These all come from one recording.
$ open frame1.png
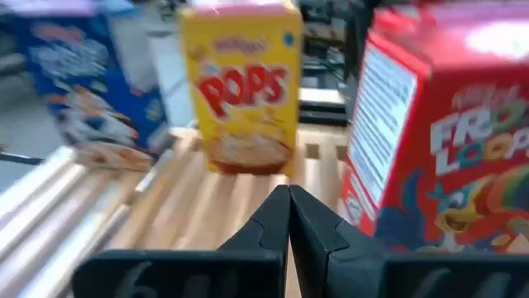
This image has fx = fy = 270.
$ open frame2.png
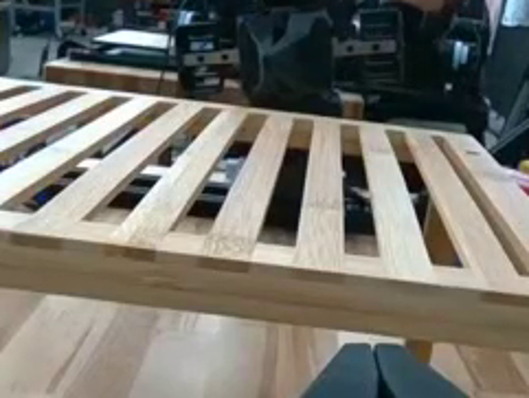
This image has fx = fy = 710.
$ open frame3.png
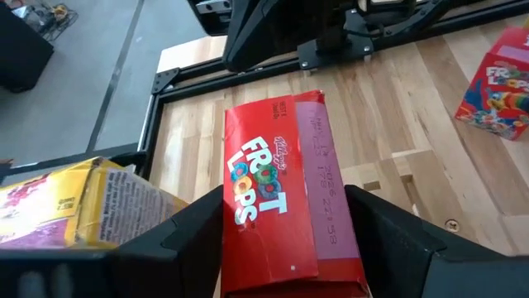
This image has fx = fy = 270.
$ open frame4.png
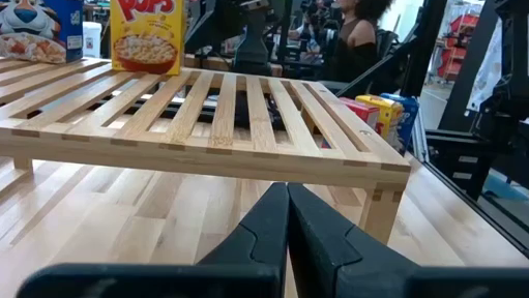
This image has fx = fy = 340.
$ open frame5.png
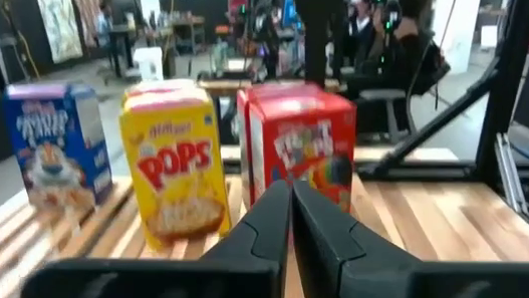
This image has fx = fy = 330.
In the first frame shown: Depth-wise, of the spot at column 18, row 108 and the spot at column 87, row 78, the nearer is the spot at column 87, row 78.
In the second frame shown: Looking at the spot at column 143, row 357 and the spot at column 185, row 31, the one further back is the spot at column 185, row 31.
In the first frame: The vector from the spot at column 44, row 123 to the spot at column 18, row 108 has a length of 549 millimetres.
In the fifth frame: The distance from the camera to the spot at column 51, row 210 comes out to 343 millimetres.
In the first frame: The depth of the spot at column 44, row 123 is 2334 millimetres.
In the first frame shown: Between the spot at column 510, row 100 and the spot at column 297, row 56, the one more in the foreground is the spot at column 510, row 100.
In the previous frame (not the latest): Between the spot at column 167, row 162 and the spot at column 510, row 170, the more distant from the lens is the spot at column 510, row 170.
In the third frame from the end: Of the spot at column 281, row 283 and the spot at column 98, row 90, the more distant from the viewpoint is the spot at column 98, row 90.
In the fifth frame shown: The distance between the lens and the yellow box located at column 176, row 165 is 264 millimetres.
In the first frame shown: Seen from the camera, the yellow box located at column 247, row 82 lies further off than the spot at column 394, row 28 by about 49 millimetres.
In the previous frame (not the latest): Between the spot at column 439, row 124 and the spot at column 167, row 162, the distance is 3893 millimetres.
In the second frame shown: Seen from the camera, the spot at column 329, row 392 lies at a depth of 83 millimetres.
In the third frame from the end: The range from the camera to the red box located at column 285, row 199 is 83 millimetres.
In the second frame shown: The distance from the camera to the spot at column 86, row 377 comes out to 445 millimetres.
